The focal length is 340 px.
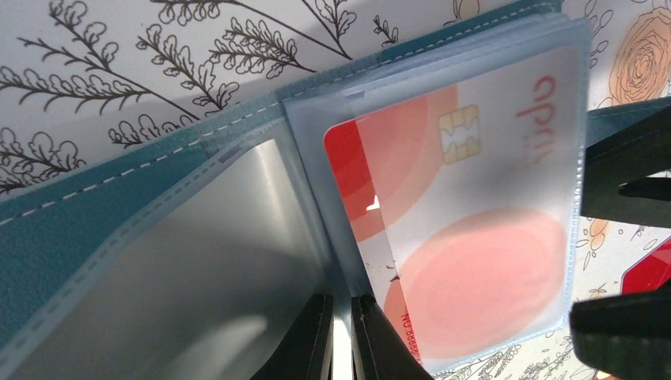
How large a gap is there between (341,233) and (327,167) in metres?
0.018

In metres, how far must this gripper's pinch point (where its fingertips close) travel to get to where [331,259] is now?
0.018

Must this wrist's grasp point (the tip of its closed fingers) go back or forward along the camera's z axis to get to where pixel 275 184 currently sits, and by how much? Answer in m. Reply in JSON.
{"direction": "back", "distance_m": 0.017}

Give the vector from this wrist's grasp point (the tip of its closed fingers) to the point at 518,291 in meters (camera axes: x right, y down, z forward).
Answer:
(0.050, -0.005, 0.001)

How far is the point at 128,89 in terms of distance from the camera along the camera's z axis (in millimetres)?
62

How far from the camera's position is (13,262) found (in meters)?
0.063

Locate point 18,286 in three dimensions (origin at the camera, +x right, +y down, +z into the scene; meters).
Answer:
(-0.060, 0.018, 0.064)

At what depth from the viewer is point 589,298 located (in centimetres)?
17.0

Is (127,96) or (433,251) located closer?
(127,96)

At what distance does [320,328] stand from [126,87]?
0.060m

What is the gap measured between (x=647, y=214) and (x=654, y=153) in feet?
0.066

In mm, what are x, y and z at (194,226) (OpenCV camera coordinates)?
(-31, 8, 73)

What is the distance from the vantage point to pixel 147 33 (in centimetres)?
6.1

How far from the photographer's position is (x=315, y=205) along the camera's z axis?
82 mm

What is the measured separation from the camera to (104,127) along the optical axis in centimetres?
6.3

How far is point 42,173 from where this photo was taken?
0.200 feet

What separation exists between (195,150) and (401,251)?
0.051 m

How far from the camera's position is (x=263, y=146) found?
0.075 metres

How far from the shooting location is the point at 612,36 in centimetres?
11.3

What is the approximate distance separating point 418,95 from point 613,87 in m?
0.103

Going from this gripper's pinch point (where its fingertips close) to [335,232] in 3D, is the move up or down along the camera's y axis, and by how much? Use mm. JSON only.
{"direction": "up", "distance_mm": 24}

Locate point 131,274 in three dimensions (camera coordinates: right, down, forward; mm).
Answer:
(-43, 18, 70)

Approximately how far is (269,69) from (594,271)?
178mm
